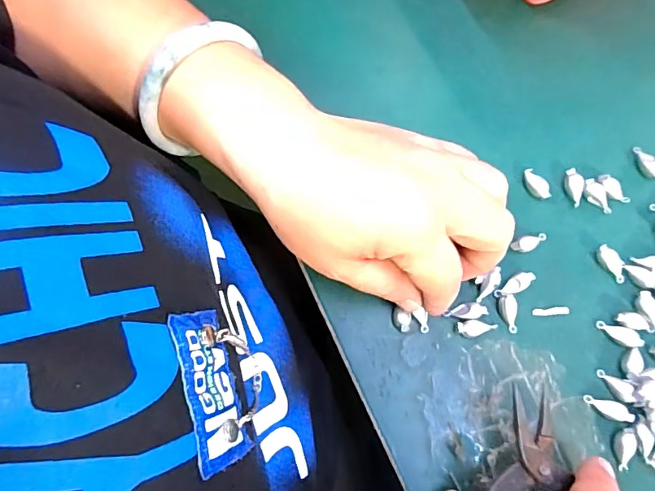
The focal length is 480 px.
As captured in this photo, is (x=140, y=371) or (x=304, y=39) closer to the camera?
(x=140, y=371)

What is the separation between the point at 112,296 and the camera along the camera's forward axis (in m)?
0.14

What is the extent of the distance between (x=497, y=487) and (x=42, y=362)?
18.8 cm

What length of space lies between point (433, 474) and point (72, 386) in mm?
179

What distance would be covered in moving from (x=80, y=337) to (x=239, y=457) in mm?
70

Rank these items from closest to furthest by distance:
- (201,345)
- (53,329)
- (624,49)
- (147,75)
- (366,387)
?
(53,329) < (201,345) < (147,75) < (366,387) < (624,49)

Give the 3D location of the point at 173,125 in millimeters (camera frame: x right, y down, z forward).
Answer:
(-69, -54, 214)

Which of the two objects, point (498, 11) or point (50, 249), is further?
point (498, 11)

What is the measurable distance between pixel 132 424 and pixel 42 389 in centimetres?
2.7

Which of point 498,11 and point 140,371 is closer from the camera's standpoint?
point 140,371

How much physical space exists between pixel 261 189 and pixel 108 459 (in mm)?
112

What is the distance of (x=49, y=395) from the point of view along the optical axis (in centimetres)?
12.6

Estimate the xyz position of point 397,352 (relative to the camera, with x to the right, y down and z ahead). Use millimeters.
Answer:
(36, 56, 254)

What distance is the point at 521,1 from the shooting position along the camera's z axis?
0.989ft

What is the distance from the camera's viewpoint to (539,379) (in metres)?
0.25

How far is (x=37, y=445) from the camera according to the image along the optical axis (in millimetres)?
124

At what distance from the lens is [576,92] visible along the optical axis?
0.29m

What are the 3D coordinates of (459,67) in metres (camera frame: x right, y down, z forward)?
(0.078, -0.106, 0.291)

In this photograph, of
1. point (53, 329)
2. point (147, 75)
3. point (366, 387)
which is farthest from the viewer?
point (366, 387)

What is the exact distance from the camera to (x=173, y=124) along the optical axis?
0.702 ft

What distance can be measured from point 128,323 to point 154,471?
43 mm

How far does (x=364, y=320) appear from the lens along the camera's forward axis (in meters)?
0.26

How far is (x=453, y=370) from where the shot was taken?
0.25 meters
